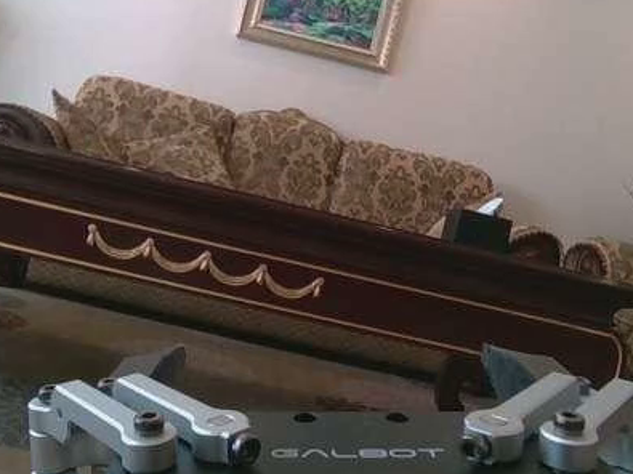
Input: Distance from camera: which is greater, point (441, 249) or point (606, 181)? Return JSON.
Output: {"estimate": "point (606, 181)"}
Input: What is the distance between the camera and point (40, 157), in feet? Return JSON.
Output: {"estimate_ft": 3.7}
Input: Between point (601, 208) and point (382, 298), which is nearer the lens? Return JSON.
Output: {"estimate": "point (382, 298)"}
Input: Along the viewing direction, how far away is point (45, 20), in feet? Return JSON.
Output: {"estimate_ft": 10.3}
